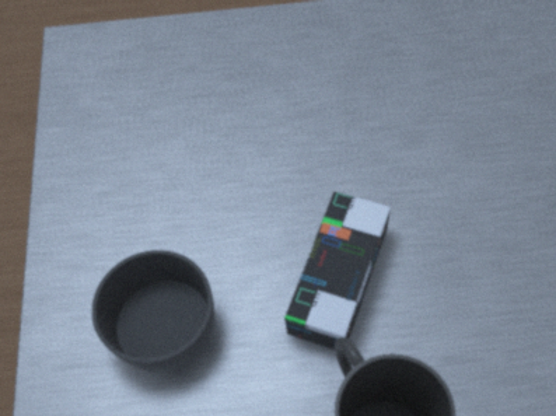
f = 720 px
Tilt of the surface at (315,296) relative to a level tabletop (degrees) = 0 deg
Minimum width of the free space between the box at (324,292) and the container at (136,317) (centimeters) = 6 cm
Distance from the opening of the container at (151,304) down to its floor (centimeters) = 5 cm
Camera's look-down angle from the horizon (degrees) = 60 deg
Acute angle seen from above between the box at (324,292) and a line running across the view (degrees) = 70 deg
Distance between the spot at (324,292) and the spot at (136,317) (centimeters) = 18 cm
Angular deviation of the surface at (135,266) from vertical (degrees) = 5 deg
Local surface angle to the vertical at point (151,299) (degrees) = 90 deg
